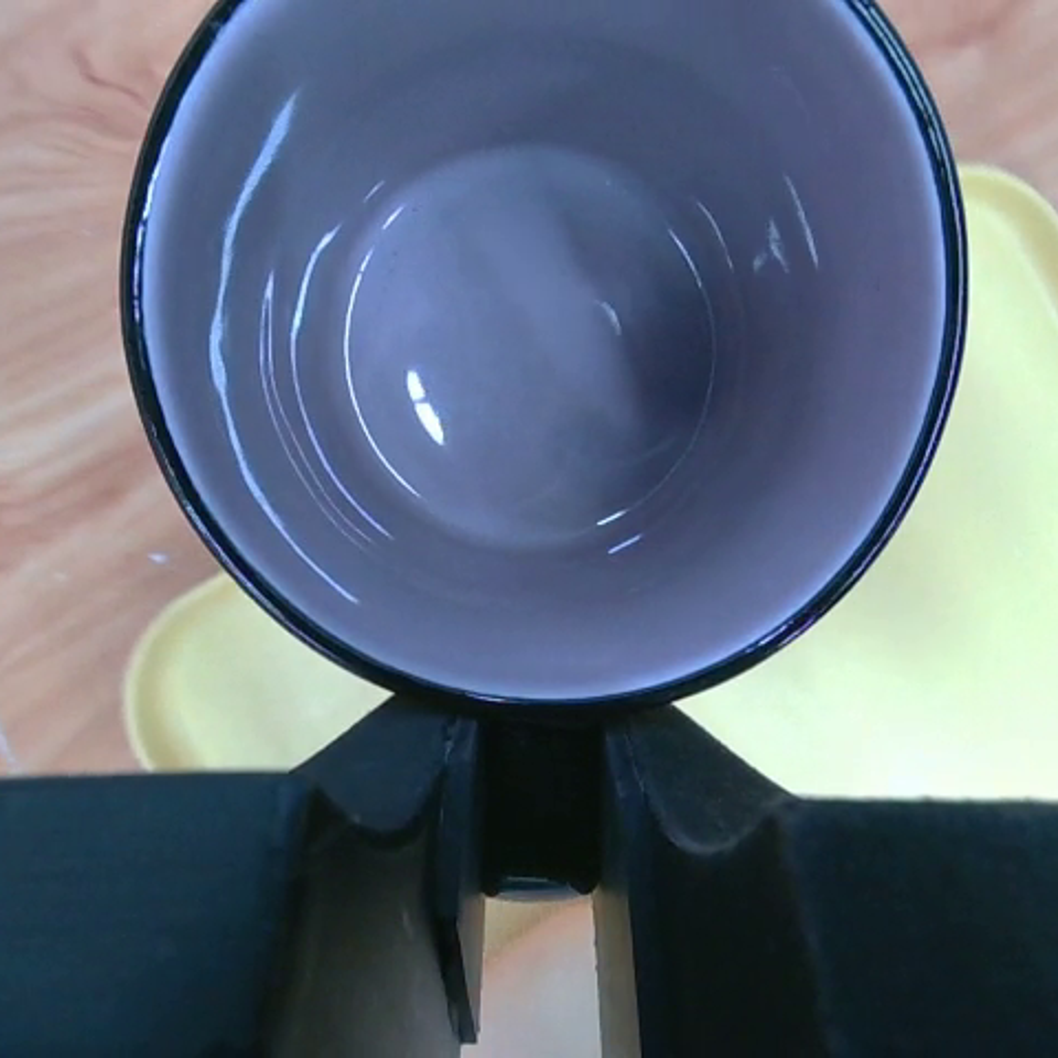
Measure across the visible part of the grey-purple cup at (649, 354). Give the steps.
True span ≈ 8.8 cm
Edge pixels: (128, 354), (959, 354)
Apparent span = 959 - 128 = 831 px
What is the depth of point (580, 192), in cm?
12.3
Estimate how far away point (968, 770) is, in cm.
26.3
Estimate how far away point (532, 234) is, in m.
0.12
